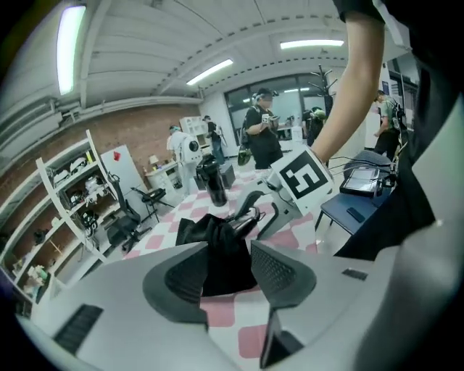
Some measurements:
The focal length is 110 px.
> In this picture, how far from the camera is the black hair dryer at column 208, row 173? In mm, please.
379 millimetres
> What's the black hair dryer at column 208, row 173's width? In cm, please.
6.8 centimetres
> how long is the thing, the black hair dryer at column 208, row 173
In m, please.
0.205 metres
